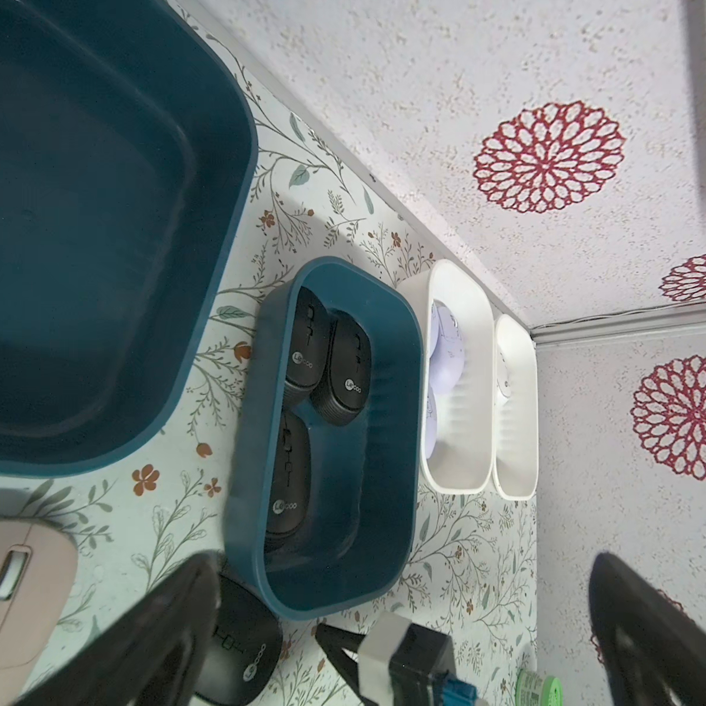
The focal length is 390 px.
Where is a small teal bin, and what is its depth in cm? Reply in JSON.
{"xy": [339, 562], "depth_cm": 35.2}
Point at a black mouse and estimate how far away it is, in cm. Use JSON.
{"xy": [339, 395], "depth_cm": 35.2}
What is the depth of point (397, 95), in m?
0.411
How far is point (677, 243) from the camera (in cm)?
59.0
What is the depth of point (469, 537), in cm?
55.8
